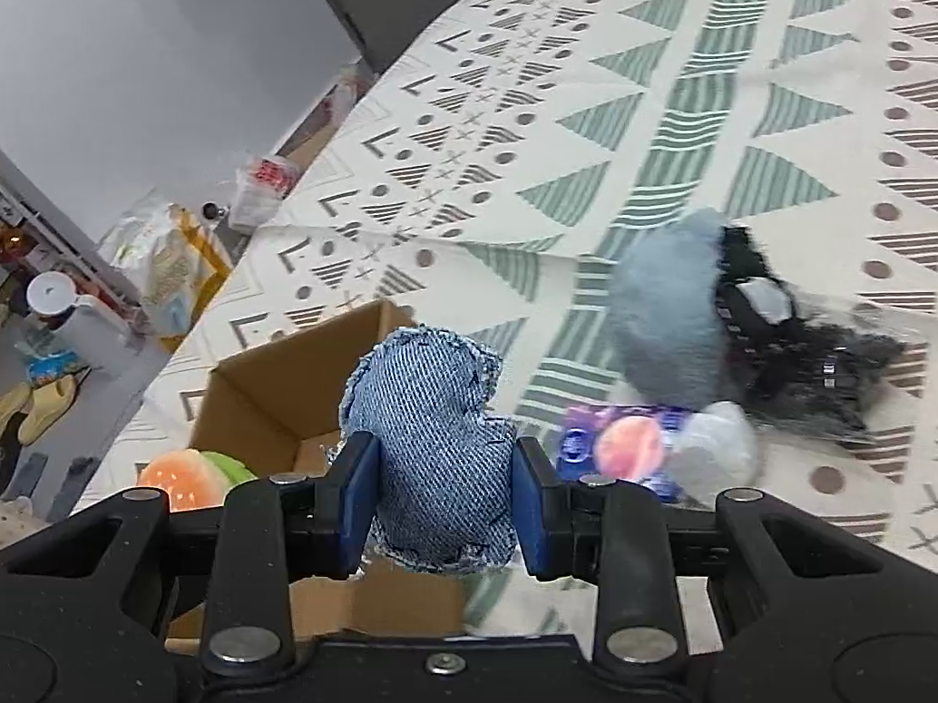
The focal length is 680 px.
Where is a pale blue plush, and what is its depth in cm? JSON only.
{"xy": [669, 336], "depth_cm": 30.4}
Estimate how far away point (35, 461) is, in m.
1.471
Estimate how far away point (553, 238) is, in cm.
47.1
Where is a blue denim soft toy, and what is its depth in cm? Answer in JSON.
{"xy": [423, 390], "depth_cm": 14.3}
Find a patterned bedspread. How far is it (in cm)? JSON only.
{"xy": [881, 120], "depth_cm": 38.3}
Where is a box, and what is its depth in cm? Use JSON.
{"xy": [271, 402], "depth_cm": 45.7}
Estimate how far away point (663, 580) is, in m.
0.068
